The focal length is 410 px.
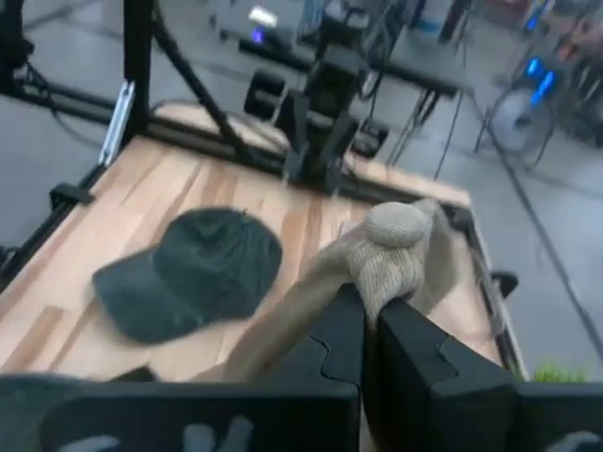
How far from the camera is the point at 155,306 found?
1.706 feet

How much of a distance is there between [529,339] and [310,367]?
7.251 feet

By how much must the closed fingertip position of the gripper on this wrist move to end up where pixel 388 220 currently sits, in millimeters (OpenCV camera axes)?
(7, -21, 2)

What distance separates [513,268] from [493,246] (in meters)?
0.171

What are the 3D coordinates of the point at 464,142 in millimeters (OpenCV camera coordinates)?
(1377, -705, 3367)

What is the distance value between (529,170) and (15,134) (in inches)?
139.22

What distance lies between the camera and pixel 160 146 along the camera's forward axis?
81.6cm

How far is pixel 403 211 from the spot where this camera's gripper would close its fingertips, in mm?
27

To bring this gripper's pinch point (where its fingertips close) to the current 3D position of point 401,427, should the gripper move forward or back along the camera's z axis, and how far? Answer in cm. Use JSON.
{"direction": "back", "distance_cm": 3.6}

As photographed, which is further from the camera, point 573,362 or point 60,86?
point 573,362

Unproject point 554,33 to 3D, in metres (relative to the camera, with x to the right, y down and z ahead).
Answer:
(2.645, -2.015, 4.084)

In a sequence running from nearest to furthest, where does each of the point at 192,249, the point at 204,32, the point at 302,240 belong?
1. the point at 192,249
2. the point at 302,240
3. the point at 204,32

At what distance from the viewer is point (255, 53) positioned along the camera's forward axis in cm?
121.2

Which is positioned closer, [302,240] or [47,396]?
[47,396]

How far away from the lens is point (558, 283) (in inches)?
90.47

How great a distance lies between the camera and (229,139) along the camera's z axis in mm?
812

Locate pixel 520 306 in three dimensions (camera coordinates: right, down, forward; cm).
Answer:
(114.9, 42.5, 206.1)

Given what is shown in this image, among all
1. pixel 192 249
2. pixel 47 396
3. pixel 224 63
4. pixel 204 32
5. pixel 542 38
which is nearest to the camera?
pixel 47 396

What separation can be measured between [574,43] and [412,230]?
5.169 m

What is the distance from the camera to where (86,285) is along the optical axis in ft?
1.821

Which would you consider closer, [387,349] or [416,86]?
[387,349]

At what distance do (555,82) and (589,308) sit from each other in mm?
2725

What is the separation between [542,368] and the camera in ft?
1.631

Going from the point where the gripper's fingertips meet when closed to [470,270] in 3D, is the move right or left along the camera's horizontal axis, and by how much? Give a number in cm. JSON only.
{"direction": "right", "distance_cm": 32.2}

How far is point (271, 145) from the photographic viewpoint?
914 mm

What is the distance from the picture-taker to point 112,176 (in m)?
0.717

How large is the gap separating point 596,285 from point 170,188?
2.674 m
